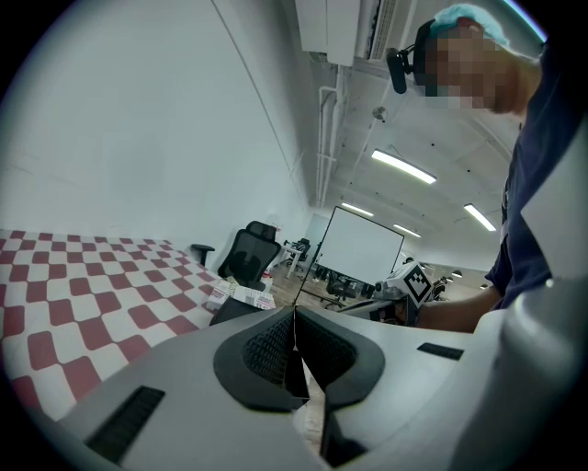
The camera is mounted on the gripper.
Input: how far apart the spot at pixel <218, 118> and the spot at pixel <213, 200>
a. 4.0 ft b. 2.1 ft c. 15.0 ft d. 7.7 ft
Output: b
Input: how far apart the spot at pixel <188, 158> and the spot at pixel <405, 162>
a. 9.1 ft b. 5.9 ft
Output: a
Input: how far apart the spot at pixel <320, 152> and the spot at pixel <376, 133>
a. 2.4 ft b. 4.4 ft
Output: b
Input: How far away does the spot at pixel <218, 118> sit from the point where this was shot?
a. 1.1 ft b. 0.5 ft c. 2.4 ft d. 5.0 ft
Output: c
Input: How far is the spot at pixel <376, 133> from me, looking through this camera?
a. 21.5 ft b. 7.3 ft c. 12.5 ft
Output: b
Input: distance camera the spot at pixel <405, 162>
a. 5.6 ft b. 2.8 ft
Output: a
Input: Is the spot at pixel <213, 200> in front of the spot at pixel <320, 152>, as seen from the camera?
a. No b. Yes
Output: b
